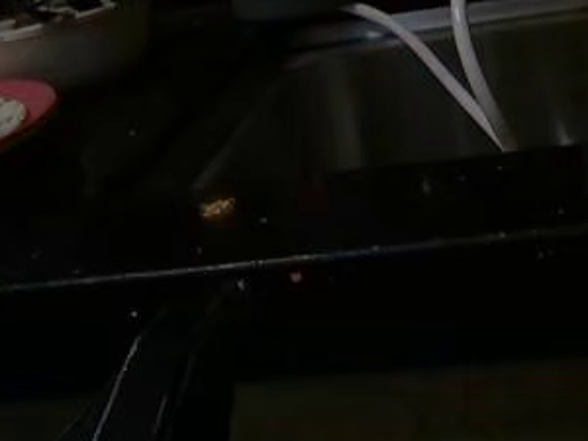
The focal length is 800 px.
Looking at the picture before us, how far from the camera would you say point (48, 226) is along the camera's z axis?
1.044 feet

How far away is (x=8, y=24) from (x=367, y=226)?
1.122ft

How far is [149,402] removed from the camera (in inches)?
3.15

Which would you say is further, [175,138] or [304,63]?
[304,63]

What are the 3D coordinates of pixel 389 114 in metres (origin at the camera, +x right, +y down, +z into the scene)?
(0.081, -0.092, 0.665)

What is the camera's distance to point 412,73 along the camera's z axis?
2.129ft

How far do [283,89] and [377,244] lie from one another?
15.10 inches

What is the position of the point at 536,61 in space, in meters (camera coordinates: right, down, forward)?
(0.201, -0.134, 0.633)

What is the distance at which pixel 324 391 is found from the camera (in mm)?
303

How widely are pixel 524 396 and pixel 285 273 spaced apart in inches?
4.13

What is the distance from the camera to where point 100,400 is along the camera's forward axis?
0.08 metres

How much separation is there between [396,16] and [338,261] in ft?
1.52

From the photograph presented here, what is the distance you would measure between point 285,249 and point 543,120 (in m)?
0.46

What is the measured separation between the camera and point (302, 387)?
30.4 centimetres

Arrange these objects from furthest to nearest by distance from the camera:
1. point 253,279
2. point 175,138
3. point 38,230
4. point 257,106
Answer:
point 257,106, point 175,138, point 38,230, point 253,279

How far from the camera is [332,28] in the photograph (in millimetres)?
671

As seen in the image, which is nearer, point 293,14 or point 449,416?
point 449,416

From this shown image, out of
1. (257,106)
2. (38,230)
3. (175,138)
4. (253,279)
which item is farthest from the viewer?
(257,106)

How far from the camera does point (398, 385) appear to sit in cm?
29.5

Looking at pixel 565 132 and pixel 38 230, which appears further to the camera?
pixel 565 132

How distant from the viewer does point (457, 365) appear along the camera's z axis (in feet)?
0.87

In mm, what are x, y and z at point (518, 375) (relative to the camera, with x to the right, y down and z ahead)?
(81, 56, 282)
